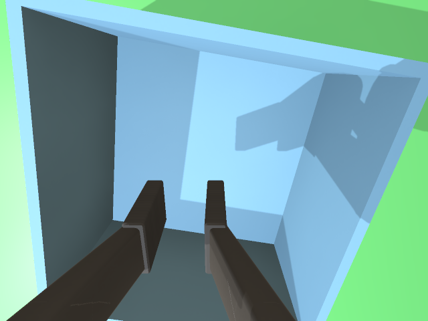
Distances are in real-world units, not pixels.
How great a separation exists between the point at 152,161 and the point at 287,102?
8.8 centimetres

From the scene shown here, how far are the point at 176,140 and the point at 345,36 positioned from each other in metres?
0.109

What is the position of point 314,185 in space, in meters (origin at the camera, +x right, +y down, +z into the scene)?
(0.052, 0.013, 0.128)

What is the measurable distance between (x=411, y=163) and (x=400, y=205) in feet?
0.099

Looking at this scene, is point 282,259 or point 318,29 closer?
point 318,29

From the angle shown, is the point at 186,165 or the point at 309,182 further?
the point at 186,165

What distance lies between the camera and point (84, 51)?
10.2 centimetres

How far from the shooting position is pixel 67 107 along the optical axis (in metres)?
0.096

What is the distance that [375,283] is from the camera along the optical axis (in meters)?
0.190

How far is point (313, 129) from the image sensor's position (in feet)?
0.461

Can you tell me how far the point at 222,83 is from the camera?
0.139 meters

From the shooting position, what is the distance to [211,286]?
133 millimetres

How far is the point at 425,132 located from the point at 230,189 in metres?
0.122

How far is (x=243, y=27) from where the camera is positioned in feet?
0.432

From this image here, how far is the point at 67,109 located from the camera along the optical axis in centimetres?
9.7

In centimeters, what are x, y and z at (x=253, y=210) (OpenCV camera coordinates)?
(2.7, 3.3, 16.7)

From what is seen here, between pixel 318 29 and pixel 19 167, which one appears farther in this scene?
pixel 19 167
